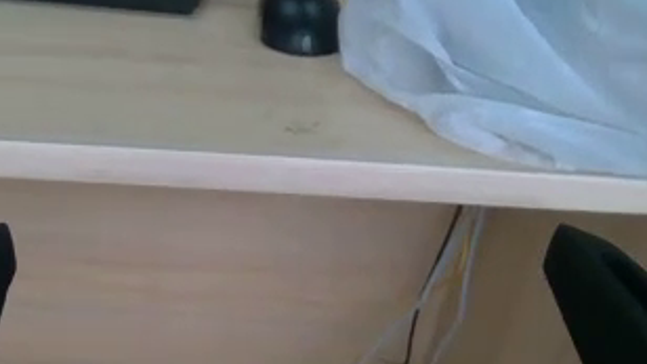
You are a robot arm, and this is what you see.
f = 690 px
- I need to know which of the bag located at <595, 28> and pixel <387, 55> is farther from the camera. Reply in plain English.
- Of the bag located at <595, 28> and pixel <387, 55>, the more remote from the camera is pixel <387, 55>.
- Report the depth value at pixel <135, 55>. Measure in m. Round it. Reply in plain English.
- Seen from the camera, pixel <135, 55> lies at a depth of 0.38 m.
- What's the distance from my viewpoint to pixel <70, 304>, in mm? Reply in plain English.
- Relative to the camera, pixel <70, 304> sits at a depth of 819 mm.
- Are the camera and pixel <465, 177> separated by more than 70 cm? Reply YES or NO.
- NO
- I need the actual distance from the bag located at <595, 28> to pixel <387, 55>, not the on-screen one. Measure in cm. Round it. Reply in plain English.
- The real-world distance between the bag located at <595, 28> and pixel <387, 55> is approximately 10 cm.
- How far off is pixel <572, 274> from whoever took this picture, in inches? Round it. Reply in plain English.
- Looking through the camera, pixel <572, 274> is about 5 in away.
